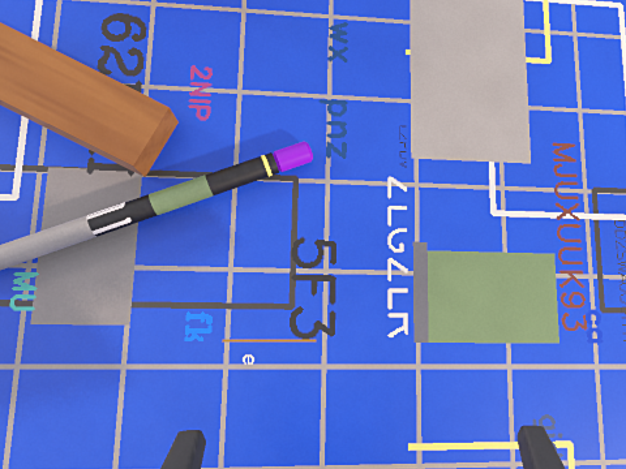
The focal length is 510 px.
Measured sideways from the fingers, the position of the block at (81, 103) is 90 mm to the left.
Measured sideways from the fingers, the position of the pen at (153, 205) is 68 mm to the left.
Measured at the fingertips, my distance to the spot at (412, 107) is 122 mm.
The gripper's remaining advance to be level with the pen at (153, 205) is 77 mm.
For the fingertips to be even with the block at (81, 103), the arm must advance 98 mm.
The left/right displacement of the spot at (256, 26) relative to the tool tip is 38 mm to the left.
